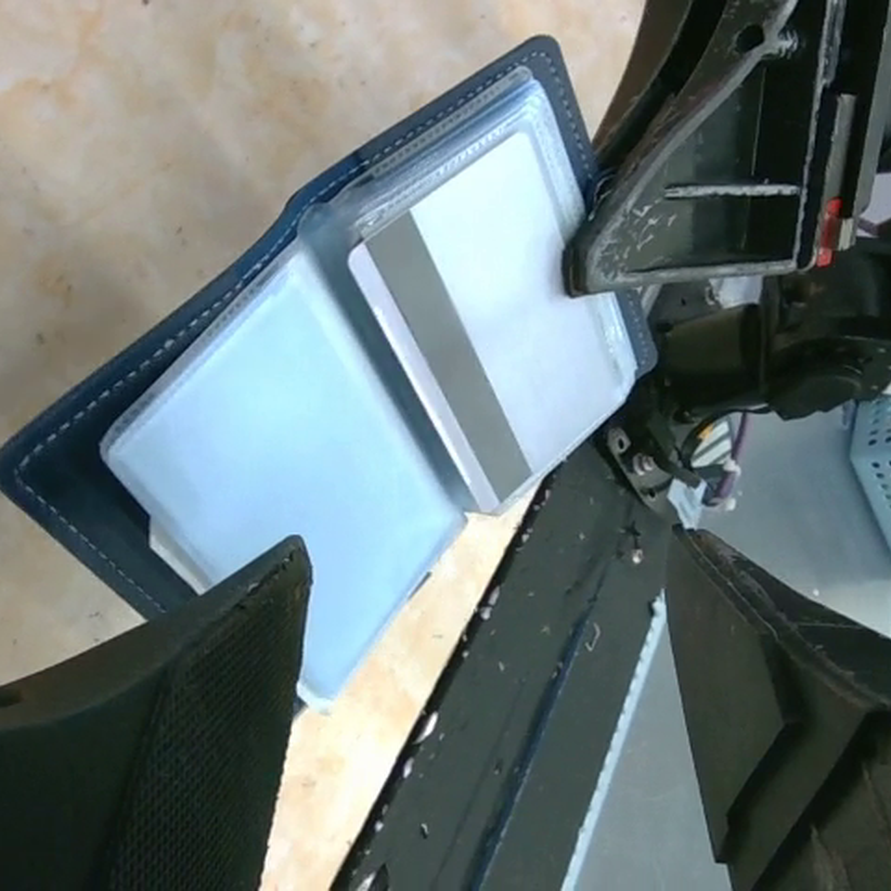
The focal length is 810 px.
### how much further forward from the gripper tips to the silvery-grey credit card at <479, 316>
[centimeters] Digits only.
6.9

